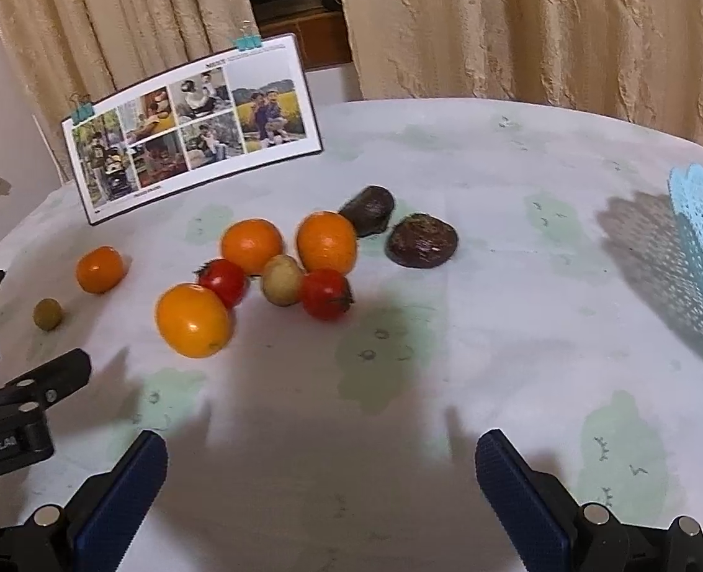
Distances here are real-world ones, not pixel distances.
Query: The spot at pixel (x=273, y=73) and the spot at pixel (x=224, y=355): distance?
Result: 12.6 inches
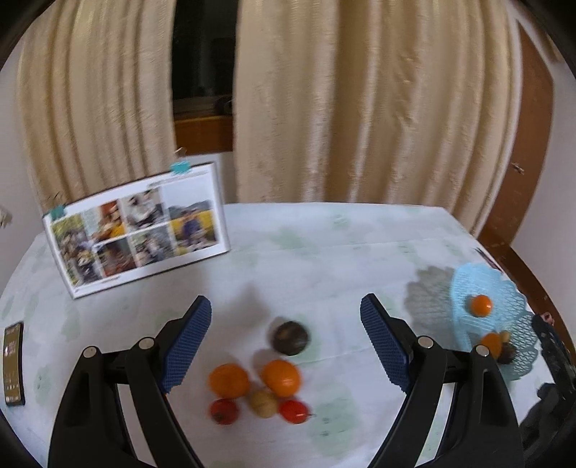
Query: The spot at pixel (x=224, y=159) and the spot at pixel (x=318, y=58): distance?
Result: 16.2 inches
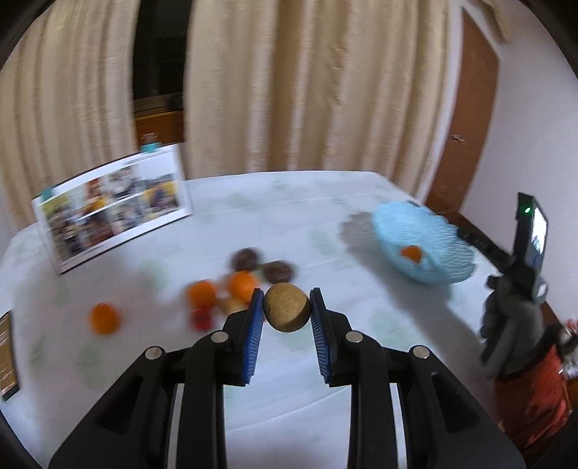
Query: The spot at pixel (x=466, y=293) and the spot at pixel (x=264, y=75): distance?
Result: 27.8 inches
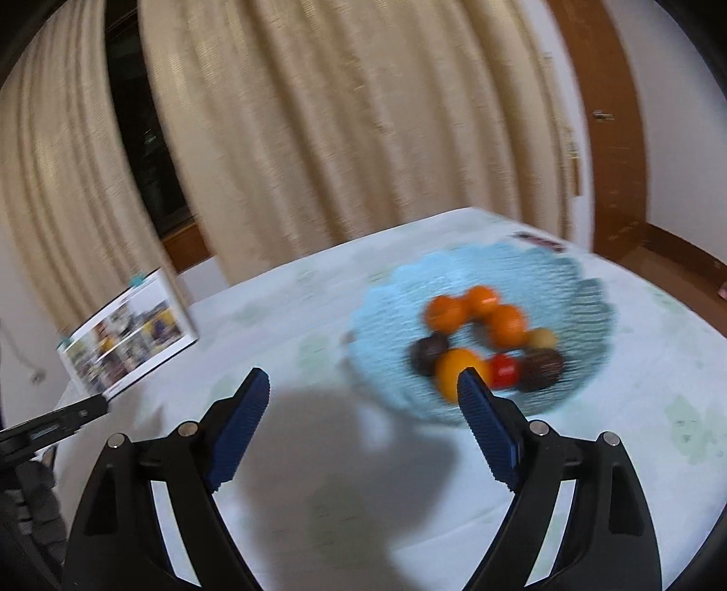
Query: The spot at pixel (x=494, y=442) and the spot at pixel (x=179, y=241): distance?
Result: 34.1 inches
